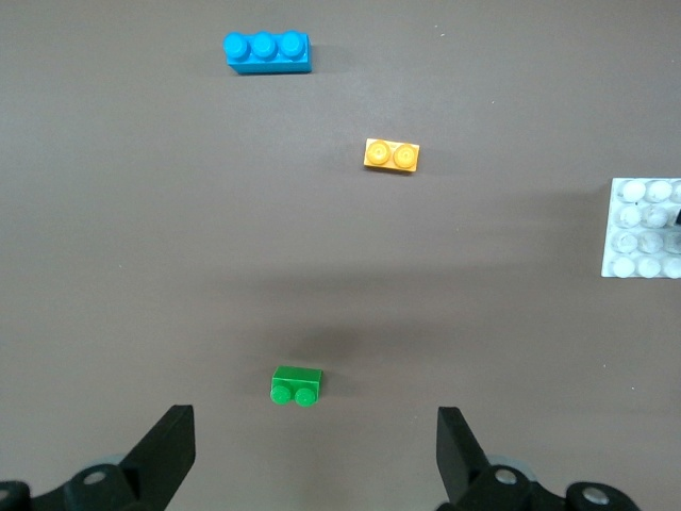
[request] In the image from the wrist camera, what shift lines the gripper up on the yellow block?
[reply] 6.6 cm right, 15.5 cm up
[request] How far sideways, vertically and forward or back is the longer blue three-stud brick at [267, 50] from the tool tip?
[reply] 7.6 cm left, 27.0 cm up, 31.9 cm forward
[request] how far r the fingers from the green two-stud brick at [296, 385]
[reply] approximately 39.8 cm
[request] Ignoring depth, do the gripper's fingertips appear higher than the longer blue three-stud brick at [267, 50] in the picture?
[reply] no
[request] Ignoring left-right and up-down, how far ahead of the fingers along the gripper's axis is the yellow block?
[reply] approximately 33.1 cm
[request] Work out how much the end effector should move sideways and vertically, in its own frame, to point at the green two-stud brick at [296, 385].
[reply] 5.3 cm left, 13.7 cm down
